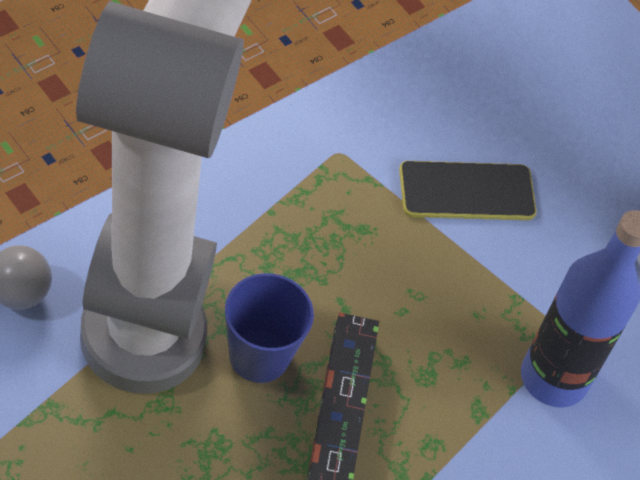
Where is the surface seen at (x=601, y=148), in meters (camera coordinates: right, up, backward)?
(0.329, 0.107, -2.084)

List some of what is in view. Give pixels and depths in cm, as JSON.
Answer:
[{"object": "ball", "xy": [23, 277], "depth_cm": 181.0}, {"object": "bottle", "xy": [585, 319], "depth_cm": 174.1}]

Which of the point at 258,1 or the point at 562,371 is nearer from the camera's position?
the point at 562,371

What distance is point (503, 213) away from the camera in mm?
2003

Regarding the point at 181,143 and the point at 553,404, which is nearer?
the point at 181,143

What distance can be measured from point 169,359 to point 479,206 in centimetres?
41.5

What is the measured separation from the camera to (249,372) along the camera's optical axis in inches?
72.09

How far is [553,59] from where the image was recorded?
7.042ft

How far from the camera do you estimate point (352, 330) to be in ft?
6.096

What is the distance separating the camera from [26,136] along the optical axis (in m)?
3.105

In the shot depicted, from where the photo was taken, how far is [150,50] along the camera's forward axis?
4.457 ft

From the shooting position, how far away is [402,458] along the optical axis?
6.003ft

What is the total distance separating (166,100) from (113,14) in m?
0.080

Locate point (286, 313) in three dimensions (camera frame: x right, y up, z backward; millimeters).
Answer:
(-35, -76, -1847)

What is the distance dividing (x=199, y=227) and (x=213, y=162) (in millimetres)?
89

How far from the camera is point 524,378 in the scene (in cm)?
189.3

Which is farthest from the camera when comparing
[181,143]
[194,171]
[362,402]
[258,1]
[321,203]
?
[258,1]

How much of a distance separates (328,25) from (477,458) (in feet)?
5.339
